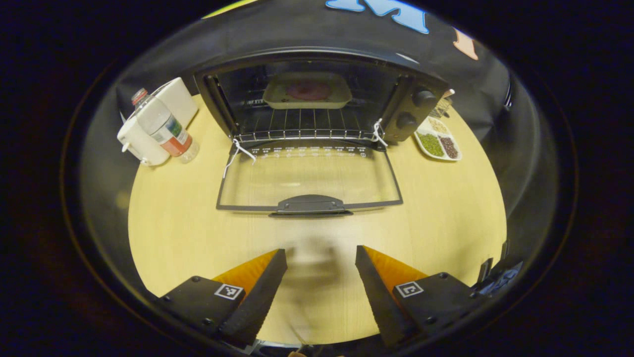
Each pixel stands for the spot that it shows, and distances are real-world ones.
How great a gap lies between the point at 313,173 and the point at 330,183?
3.2cm

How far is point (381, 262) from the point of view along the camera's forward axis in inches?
3.97

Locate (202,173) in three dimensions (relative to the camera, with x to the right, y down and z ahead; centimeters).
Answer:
(-20.6, -1.6, 23.4)

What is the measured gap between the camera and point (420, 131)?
290mm

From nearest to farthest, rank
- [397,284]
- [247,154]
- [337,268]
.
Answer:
[397,284] < [337,268] < [247,154]

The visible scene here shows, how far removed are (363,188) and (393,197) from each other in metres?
0.05

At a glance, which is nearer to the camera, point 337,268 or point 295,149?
point 337,268

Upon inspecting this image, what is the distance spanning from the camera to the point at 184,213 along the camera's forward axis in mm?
200

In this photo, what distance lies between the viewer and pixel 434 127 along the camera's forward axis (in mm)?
301

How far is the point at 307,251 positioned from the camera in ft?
0.64

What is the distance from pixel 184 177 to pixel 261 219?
0.19 m

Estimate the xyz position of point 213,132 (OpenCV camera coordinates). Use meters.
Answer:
(-0.226, -0.122, 0.281)

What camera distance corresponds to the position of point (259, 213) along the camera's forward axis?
0.21 m

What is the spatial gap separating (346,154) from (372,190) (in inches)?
3.19

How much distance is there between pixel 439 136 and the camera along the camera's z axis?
28.9cm

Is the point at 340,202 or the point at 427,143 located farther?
the point at 427,143

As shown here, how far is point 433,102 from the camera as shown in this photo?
0.465 ft

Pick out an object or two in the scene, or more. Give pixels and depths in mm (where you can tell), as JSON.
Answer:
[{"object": "plastic bottle", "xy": [166, 126]}, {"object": "round wooden table", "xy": [173, 233]}, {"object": "black electric oven", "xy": [411, 106], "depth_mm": 168}, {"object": "handle", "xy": [309, 204], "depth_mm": 200}, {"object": "wire rack", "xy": [302, 126]}, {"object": "white appliance", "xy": [143, 139]}]
